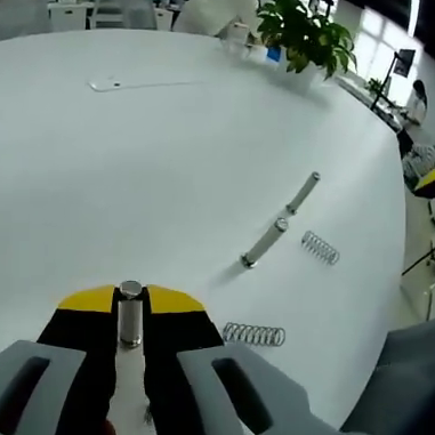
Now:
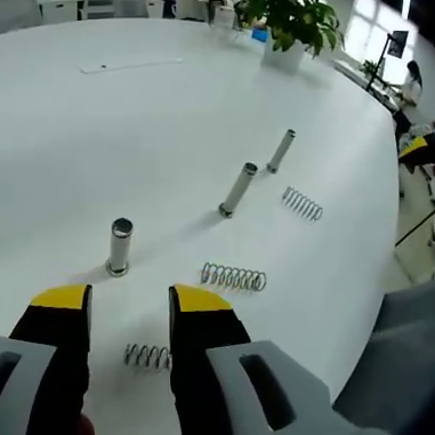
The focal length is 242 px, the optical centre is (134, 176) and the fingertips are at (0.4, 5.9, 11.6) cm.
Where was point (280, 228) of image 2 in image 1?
[299, 277]
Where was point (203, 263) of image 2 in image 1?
[226, 322]
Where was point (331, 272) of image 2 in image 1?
[343, 318]
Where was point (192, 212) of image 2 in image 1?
[213, 264]
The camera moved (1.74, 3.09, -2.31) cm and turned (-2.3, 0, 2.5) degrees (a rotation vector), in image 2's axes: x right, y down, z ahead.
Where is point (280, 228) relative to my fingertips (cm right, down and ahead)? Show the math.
Match in image 1: (299, 277)
Lens distortion: too large to triangulate
Depth by eye ≈ 20.6 cm
Right of the camera ≈ 14.5 cm
Down from the camera ≈ 5.3 cm
From the fingertips = (right, down, depth) - fingertips = (14.5, 5.3, 20.6) - (0.4, 5.9, 11.6) = (14.1, -0.6, 9.0) cm
Between the fingers? no
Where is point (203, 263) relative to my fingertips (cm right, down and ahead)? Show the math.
Match in image 1: (226, 322)
Lens distortion: too large to triangulate
Depth by eye ≈ 17.9 cm
Right of the camera ≈ 5.5 cm
Down from the camera ≈ 7.0 cm
From the fingertips = (right, down, depth) - fingertips = (5.5, 7.0, 17.9) - (0.4, 5.9, 11.6) = (5.1, 1.1, 6.3) cm
Between the fingers? no
